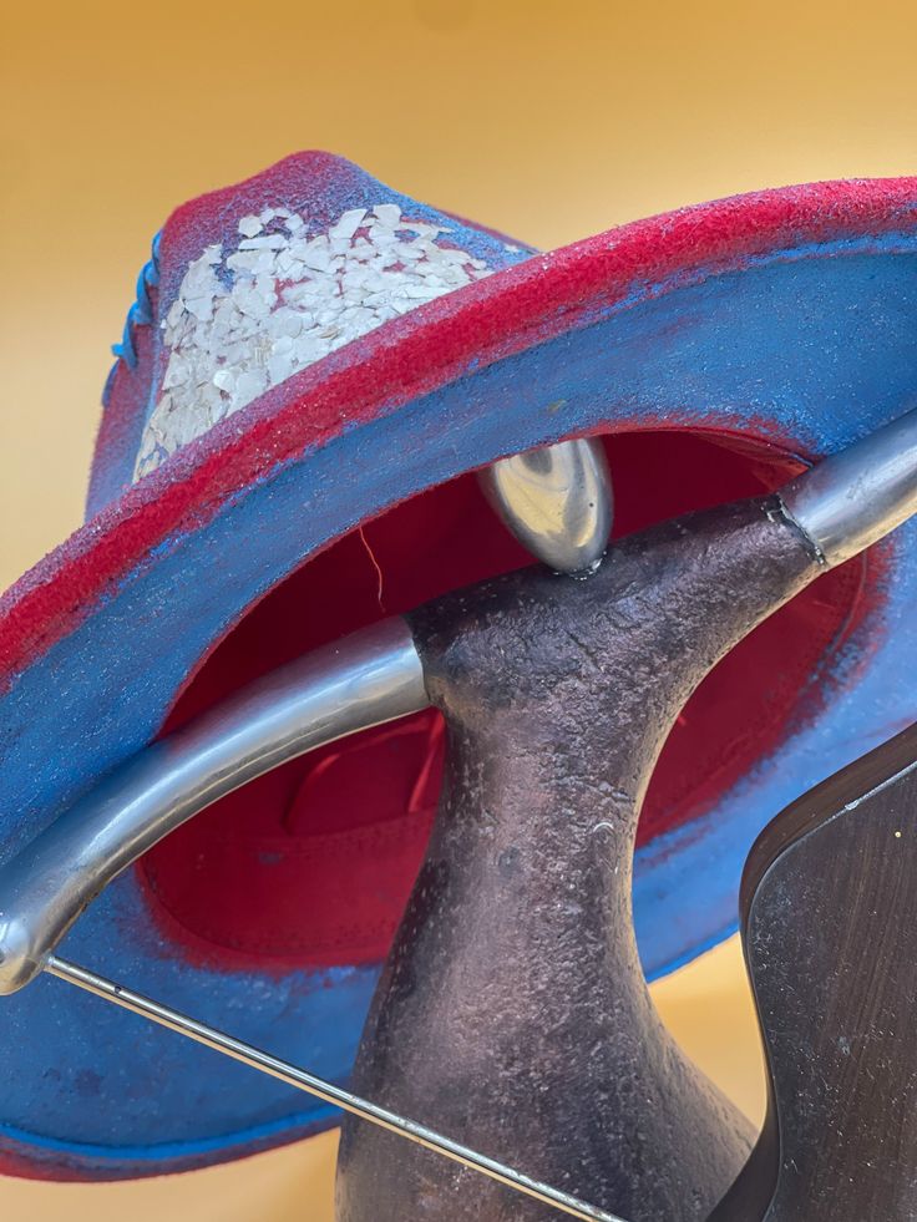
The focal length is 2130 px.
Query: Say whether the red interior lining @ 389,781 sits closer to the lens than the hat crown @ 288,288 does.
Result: No
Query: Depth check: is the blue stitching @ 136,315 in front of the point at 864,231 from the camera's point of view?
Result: No
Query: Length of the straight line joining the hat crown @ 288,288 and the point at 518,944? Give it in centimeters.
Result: 17.4 cm
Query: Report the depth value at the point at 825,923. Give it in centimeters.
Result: 47.5 cm
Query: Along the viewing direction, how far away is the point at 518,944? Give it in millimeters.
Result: 500 mm
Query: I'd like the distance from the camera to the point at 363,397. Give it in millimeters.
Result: 407 mm
